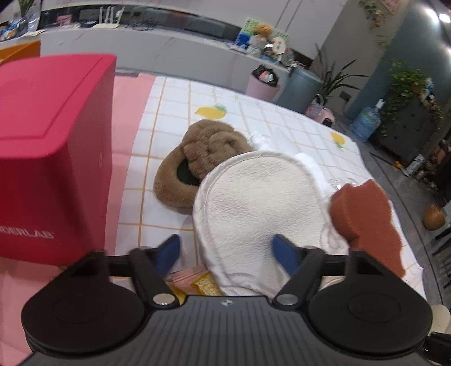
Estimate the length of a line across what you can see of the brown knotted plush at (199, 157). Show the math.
True span ≈ 10.2 cm
Endpoints: (158, 198), (231, 127)
Span in pixels = sqrt((231 - 158)^2 + (198 - 127)^2) = 102 px
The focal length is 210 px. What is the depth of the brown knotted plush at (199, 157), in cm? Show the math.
Distance = focal length * true span / span in pixels = 210 * 10.2 / 102 = 21.0 cm
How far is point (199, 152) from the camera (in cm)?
19.6
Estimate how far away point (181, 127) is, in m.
0.279
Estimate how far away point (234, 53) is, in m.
1.273
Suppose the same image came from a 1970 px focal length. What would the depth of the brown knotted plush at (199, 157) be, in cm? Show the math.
Distance = focal length * true span / span in pixels = 1970 * 10.2 / 102 = 197.0 cm
